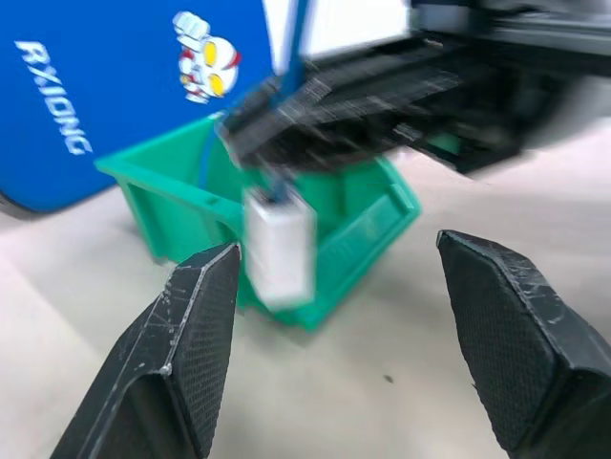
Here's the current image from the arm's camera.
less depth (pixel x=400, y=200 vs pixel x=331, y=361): pixel x=331, y=361
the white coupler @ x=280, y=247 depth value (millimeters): 111
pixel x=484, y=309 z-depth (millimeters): 77
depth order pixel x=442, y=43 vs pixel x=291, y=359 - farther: pixel x=291, y=359
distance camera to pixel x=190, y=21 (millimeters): 397
